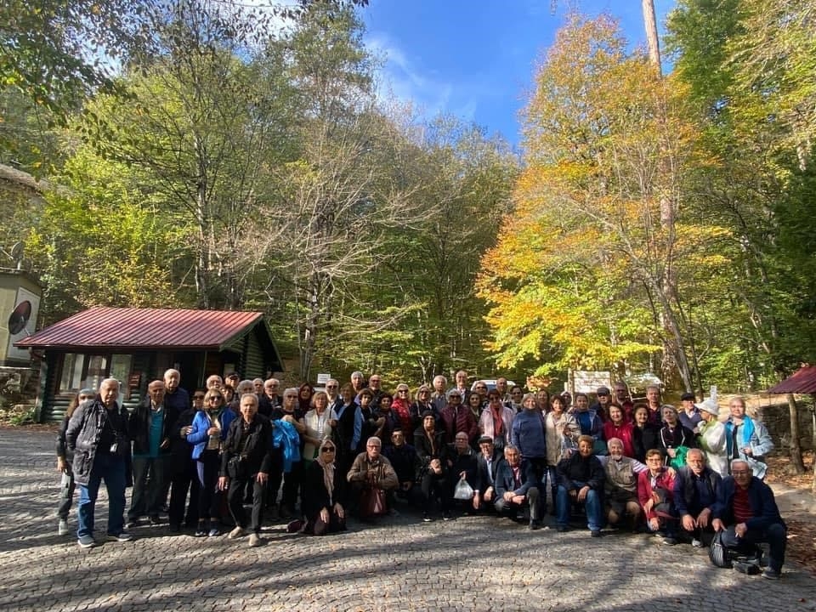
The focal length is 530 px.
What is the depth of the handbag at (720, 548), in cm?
517.2
